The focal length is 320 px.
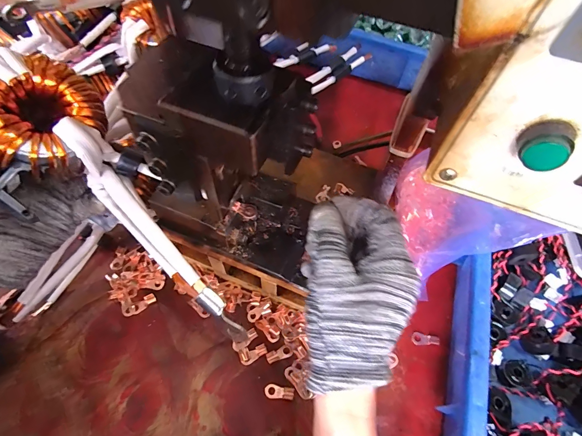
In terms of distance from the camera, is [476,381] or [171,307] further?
[171,307]

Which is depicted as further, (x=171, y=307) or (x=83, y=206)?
(x=171, y=307)

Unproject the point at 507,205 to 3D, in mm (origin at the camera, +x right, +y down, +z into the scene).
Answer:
(111, -6, 163)

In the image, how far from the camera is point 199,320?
31.3 cm

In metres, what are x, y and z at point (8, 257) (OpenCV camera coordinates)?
(-0.212, 0.030, 0.240)

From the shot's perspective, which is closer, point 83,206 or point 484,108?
point 484,108

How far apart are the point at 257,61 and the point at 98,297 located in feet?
0.960

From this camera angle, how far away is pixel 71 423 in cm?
26.2

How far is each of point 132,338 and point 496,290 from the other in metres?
0.361

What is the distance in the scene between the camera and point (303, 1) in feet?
0.355

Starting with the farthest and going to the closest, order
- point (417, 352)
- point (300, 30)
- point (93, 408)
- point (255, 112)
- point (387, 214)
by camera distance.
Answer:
point (417, 352) > point (93, 408) > point (387, 214) > point (255, 112) > point (300, 30)

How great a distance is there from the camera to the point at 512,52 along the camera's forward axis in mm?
110

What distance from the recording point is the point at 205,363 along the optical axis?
0.960ft

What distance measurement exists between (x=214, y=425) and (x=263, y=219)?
178 mm

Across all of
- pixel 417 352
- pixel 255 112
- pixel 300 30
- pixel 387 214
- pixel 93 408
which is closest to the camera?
pixel 300 30

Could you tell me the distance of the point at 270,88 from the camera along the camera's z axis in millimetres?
160

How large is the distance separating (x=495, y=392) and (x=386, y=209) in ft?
0.686

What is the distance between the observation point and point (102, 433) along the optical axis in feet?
0.852

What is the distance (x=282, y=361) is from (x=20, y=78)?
295 millimetres

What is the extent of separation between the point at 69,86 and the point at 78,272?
0.190m

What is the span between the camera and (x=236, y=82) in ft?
0.491

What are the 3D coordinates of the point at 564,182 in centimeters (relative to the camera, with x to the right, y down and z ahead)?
(12.1, -1.6, 14.1)

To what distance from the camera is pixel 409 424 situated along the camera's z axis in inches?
10.87
